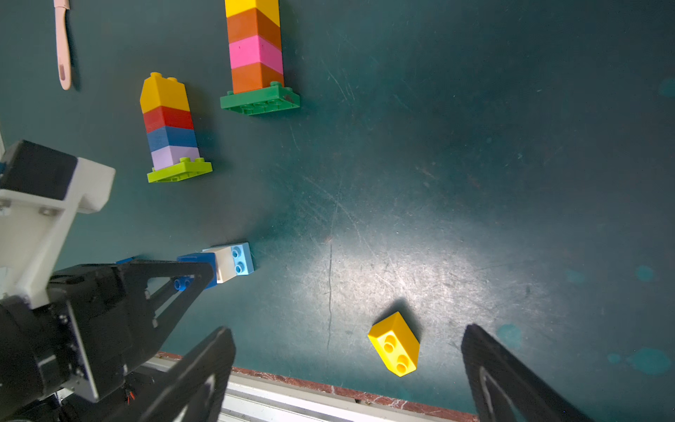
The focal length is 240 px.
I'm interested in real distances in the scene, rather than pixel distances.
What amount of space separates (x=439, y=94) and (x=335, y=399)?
0.949 feet

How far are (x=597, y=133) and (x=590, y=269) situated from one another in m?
0.082

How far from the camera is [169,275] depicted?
19.2cm

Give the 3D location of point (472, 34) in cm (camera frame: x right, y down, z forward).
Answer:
(9.0, -11.3, 16.5)

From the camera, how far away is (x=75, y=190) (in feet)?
0.501

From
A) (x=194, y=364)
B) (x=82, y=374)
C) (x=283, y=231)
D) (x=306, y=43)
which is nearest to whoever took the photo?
(x=194, y=364)

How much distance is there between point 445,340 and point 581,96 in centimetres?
18.6

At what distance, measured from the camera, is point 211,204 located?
0.280 m

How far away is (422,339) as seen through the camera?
20.5 cm

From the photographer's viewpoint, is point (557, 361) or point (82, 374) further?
point (557, 361)

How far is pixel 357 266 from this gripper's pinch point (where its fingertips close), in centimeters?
12.5

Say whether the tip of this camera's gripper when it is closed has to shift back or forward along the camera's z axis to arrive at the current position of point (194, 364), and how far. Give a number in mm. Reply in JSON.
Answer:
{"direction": "back", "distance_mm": 22}

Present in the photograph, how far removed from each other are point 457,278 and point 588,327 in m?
0.085

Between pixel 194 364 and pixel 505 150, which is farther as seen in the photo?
pixel 505 150

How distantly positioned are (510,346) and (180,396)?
213 millimetres

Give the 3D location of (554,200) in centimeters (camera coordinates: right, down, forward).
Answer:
(14.3, -0.4, 15.9)

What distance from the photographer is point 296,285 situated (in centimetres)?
24.8

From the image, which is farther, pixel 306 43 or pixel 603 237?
pixel 306 43

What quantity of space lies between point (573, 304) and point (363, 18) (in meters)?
0.250

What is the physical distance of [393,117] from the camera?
0.191m

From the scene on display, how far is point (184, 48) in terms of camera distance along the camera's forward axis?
266 millimetres

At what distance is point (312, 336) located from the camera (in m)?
0.249

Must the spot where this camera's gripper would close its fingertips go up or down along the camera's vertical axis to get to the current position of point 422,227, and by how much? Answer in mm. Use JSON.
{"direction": "up", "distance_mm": 36}

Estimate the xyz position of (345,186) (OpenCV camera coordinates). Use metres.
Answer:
(0.003, -0.018, 0.214)

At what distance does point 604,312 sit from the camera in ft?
0.513

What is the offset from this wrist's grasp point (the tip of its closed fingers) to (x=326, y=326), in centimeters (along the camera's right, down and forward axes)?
(-1.7, 6.2, 14.5)

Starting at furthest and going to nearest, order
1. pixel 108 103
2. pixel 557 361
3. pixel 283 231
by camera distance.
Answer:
pixel 108 103
pixel 283 231
pixel 557 361
